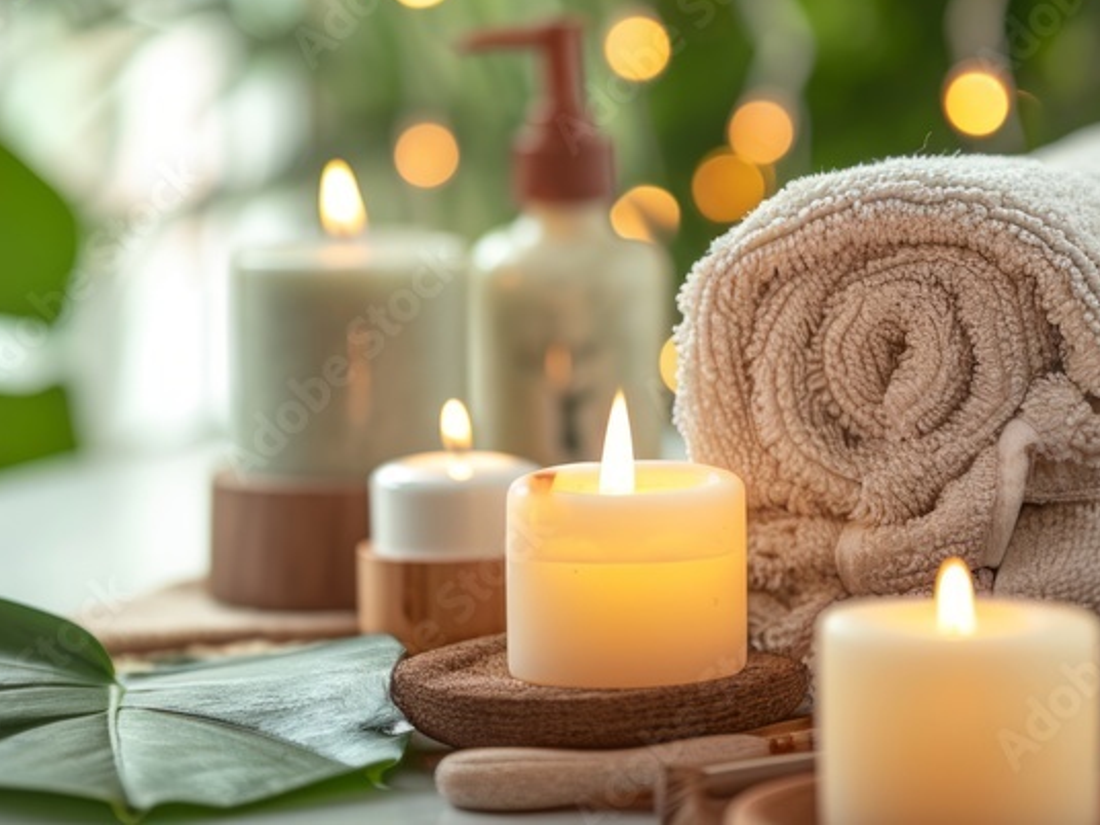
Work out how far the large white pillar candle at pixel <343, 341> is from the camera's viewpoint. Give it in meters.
1.163 meters

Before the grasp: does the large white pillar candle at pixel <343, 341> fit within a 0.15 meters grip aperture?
yes

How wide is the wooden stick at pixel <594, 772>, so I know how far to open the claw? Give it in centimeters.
1.5 centimeters

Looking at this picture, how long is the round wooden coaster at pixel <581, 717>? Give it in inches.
4.5 inches

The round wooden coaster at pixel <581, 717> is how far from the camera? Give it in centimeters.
91.8 centimeters

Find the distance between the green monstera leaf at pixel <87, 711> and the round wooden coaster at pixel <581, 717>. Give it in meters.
0.154 meters

